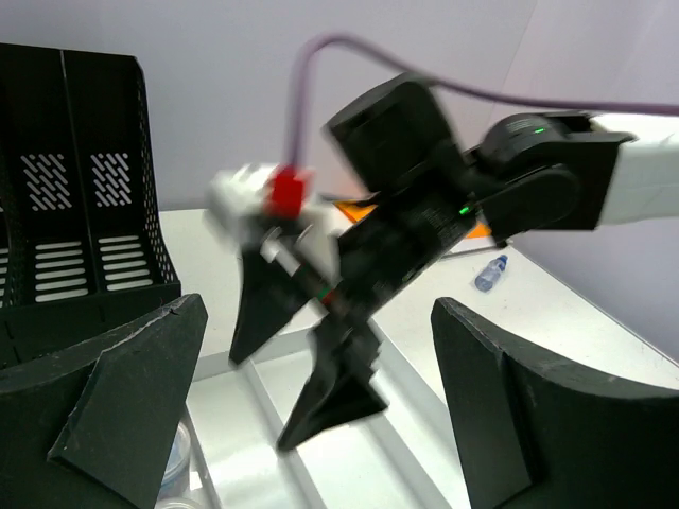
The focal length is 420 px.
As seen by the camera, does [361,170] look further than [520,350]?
Yes

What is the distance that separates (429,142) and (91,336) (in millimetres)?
422

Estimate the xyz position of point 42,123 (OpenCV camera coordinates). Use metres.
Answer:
(-0.375, -0.175, 0.534)

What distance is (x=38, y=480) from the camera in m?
0.07

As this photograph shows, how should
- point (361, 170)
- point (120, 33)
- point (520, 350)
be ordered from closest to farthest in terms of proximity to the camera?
1. point (520, 350)
2. point (361, 170)
3. point (120, 33)

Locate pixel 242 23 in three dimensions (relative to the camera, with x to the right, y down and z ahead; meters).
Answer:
(-0.138, -0.364, 0.641)

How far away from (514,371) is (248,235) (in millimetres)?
174

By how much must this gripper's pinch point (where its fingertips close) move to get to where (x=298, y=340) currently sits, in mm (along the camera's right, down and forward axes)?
(-36, 87, 376)

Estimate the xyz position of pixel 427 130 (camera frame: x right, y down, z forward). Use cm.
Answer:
(5.3, -7.1, 23.1)

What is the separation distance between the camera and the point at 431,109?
22.6 cm

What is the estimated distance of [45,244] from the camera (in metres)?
0.61

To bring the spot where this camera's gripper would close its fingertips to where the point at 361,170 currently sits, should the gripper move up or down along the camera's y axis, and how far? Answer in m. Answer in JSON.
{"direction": "up", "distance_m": 0.067}

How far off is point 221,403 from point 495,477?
411mm

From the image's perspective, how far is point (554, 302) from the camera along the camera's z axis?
29.76 inches

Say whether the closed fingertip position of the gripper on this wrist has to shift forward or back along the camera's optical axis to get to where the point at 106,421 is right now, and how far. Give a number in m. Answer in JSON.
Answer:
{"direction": "back", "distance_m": 0.062}

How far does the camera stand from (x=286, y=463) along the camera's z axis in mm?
413

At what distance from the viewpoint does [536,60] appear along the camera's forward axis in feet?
2.92

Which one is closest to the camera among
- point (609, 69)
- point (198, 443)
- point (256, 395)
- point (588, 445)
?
point (588, 445)

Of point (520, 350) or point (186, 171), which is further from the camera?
point (186, 171)

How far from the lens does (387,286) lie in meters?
0.26

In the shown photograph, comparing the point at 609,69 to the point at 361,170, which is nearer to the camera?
the point at 361,170

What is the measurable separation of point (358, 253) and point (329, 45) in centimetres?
59.1

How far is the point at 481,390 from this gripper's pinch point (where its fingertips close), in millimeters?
66

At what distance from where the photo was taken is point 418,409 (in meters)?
0.49

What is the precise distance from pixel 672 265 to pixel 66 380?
0.91 metres

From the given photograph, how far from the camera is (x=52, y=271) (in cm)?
57.1

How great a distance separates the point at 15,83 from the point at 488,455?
633 mm
